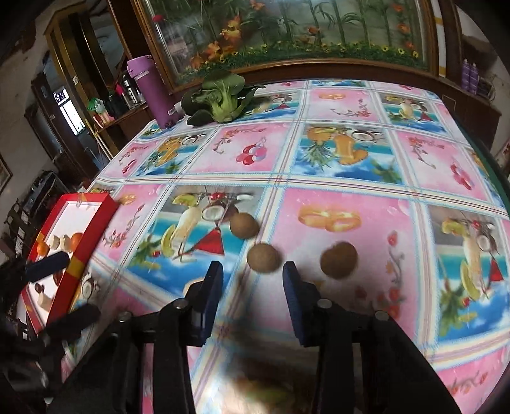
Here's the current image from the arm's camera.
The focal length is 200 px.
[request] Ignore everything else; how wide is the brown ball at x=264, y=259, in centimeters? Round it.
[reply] 2 cm
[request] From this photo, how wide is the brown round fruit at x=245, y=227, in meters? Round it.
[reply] 0.02 m
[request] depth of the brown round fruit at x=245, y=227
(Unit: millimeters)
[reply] 149 mm
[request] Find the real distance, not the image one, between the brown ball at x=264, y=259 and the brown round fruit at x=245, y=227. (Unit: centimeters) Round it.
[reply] 3 cm
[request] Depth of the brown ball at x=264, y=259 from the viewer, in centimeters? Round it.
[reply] 13 cm
